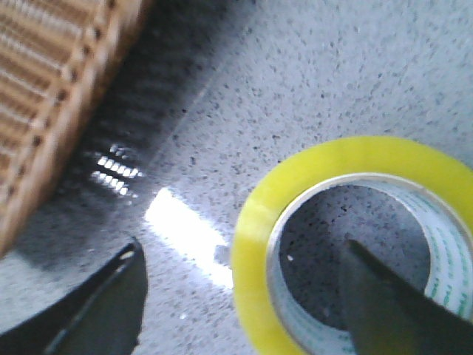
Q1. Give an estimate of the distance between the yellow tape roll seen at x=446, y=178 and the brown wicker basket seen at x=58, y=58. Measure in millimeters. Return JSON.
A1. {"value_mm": 203}

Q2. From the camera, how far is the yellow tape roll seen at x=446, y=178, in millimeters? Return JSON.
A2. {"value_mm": 142}

